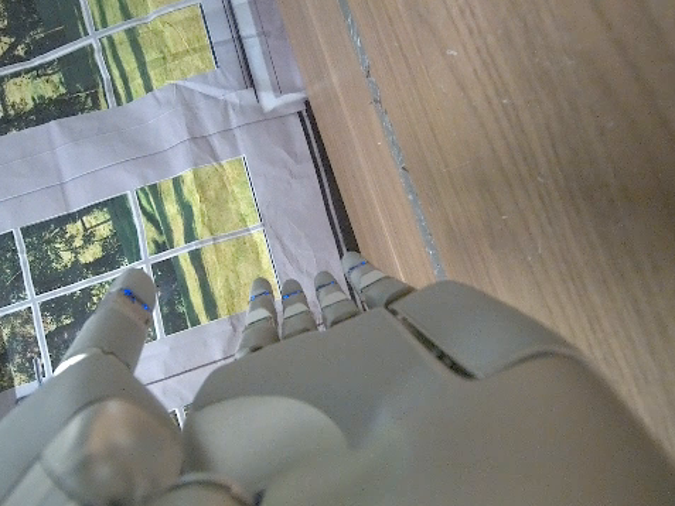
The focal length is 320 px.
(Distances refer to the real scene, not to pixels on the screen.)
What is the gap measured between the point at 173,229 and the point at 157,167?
10.1 centimetres

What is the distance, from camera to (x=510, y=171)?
16.4 cm

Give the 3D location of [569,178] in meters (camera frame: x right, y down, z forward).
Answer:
(0.086, -0.026, 0.137)

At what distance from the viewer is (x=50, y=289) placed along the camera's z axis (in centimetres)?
44.0

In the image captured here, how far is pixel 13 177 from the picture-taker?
0.446 meters

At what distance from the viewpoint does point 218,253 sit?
0.479 meters

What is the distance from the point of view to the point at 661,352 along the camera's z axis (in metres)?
0.127

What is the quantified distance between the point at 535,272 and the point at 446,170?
7.6cm

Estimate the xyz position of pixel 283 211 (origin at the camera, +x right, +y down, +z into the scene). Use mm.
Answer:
(-92, -63, 515)

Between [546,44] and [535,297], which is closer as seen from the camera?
[546,44]

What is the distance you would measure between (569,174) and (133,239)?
52.7 centimetres

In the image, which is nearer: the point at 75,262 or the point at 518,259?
the point at 518,259

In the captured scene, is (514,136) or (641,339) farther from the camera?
(514,136)

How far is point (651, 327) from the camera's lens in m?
0.127

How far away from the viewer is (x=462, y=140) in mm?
190

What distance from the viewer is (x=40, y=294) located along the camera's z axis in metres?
0.437

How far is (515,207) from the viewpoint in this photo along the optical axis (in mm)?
168

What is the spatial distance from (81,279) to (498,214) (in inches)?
22.17

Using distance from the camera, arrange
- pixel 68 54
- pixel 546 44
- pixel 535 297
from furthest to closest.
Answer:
pixel 68 54 > pixel 535 297 > pixel 546 44

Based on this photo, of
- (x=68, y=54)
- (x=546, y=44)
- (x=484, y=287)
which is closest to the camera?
(x=546, y=44)

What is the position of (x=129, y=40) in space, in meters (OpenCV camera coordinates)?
(-0.362, -0.341, 0.506)

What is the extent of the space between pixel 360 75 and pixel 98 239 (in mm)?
454

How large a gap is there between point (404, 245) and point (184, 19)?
0.529m
